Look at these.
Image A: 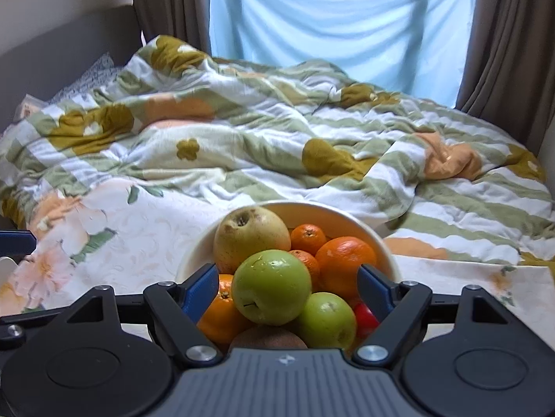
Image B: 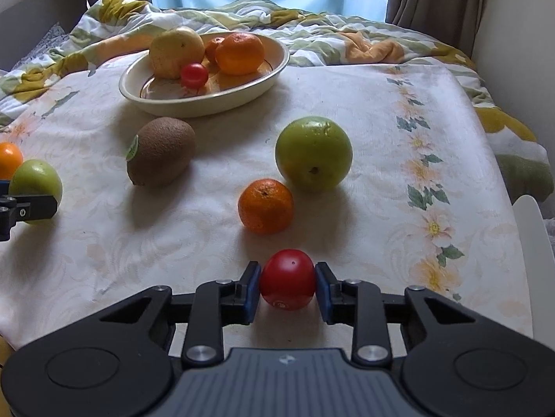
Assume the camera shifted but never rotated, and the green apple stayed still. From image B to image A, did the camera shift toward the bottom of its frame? no
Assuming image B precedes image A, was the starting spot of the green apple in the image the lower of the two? no
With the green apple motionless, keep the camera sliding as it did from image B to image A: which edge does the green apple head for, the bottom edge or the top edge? the bottom edge
